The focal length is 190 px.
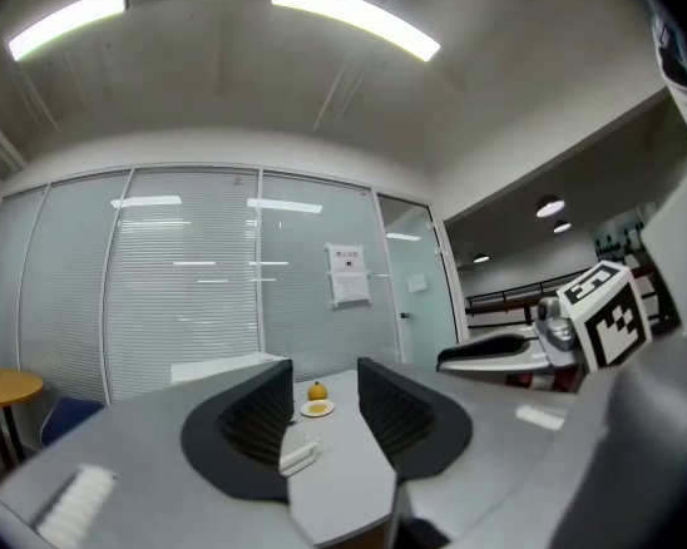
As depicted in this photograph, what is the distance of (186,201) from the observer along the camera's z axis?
1.012m

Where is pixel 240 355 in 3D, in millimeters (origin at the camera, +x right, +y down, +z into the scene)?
(-607, 489, 978)

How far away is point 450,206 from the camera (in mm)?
2147

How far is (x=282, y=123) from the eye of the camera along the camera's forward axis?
5.017ft

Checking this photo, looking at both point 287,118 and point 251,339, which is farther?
point 287,118

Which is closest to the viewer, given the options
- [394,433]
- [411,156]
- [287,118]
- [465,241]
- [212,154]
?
[394,433]

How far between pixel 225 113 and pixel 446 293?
3.026 meters

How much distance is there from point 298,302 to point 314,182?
3.411 ft

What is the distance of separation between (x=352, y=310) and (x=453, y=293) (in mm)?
1343

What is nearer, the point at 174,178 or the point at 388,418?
the point at 388,418

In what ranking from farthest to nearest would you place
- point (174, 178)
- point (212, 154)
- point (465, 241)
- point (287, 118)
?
point (465, 241)
point (287, 118)
point (212, 154)
point (174, 178)

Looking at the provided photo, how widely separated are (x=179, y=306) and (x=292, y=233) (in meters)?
0.892

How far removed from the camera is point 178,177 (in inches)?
39.83

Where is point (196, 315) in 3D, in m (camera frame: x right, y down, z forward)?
(-0.863, 0.249, 0.913)

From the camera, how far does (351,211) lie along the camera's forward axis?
1623 mm

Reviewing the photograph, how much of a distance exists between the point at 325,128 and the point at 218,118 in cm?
111.2

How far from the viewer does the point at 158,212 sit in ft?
2.964

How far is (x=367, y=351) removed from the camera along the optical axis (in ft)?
4.516

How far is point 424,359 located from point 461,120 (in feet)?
10.234

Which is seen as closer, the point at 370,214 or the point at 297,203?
the point at 297,203

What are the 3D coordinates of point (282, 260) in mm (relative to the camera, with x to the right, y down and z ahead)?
(-415, -99, 1243)

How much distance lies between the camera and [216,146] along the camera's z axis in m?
1.181

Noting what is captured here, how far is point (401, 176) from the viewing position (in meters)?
2.108
